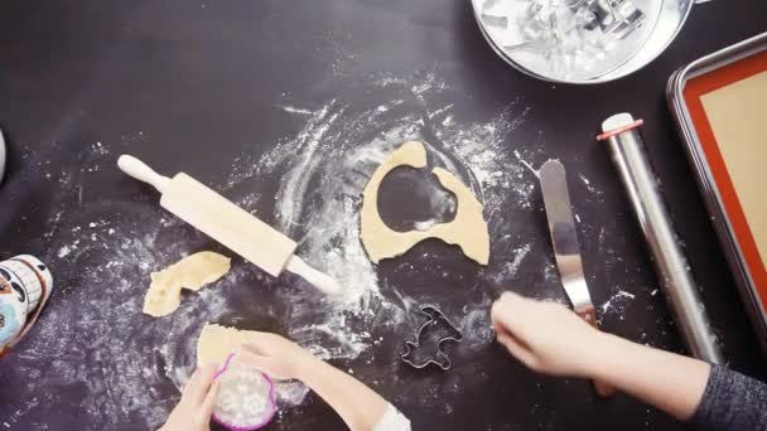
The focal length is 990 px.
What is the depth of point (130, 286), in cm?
141.5
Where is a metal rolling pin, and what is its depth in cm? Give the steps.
Position in the image: (660, 235)
Opposite edges: (614, 116), (708, 361)
Size in pixels = √((708 − 614)² + (361 − 116)²) = 262 px
Actual size ≈ 37.5 cm
Depth = focal length × actual size / size in pixels = 990 × 37.5 / 262 = 141.7 cm
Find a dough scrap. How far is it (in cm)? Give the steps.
Position in the image: (445, 232)
Opposite edges: (362, 195), (488, 233)
Size in pixels = √((488 − 362)² + (233 − 195)²) = 132 px
Actual size ≈ 19.0 cm
Depth = focal length × actual size / size in pixels = 990 × 19.0 / 132 = 142.5 cm
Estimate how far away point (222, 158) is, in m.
1.43
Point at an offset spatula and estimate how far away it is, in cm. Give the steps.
Position in the image: (567, 246)
Opposite edges: (549, 160), (602, 395)
Size in pixels = √((602 − 549)² + (395 − 160)²) = 241 px
Actual size ≈ 34.6 cm
Depth = focal length × actual size / size in pixels = 990 × 34.6 / 241 = 142.1 cm
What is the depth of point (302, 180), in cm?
143.6
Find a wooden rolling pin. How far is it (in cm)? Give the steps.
Position in the image: (228, 223)
Opposite edges: (120, 158), (337, 291)
Size in pixels = √((337 − 120)² + (291 − 158)²) = 255 px
Actual size ≈ 34.9 cm
Depth = focal length × actual size / size in pixels = 990 × 34.9 / 255 = 135.5 cm
